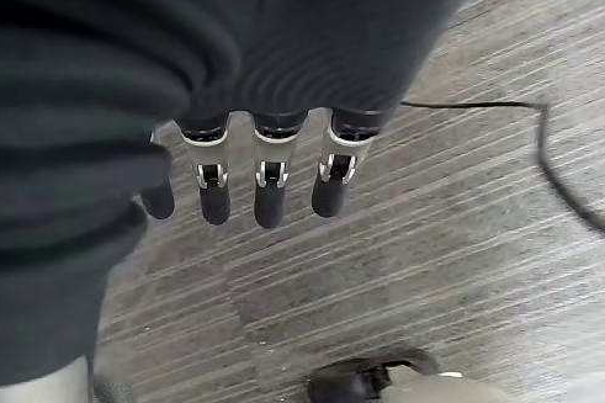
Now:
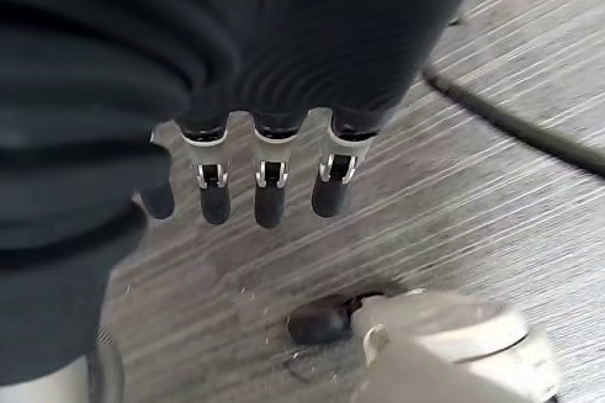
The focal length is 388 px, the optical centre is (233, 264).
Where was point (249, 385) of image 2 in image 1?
out of view
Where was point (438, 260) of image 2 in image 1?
[468, 333]
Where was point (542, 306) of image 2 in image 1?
[573, 393]
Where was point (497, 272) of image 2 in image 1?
[528, 353]
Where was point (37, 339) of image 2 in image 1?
on the gripper
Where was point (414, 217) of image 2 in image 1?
[446, 287]
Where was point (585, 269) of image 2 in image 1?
out of view
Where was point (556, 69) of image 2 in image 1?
[595, 158]
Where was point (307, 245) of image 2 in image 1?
[334, 304]
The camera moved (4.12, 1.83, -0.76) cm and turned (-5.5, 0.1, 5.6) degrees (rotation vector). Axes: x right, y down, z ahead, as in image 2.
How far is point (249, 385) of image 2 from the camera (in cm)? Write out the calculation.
Same point in image 1: out of view, so can't triangulate
Depth by eye ~ 68.7 cm
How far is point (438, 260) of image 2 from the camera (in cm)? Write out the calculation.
Same point in image 1: (468, 333)
Lens distortion: small
Without the rotation = (468, 333) rotated by (5.5, -0.1, -5.6) degrees = (469, 272)
Disparity in x = 469 - 438 = 31 px
Pixels from centre = 469 - 233 = 236 px
Depth = (focal length * move right - pixels from centre * move ahead) / disparity = (388 * 4.12 - 236 * (-0.76)) / 31 = (1598.56 - (-179.36)) / 31 = 1777.92 / 31 = 57.4 cm
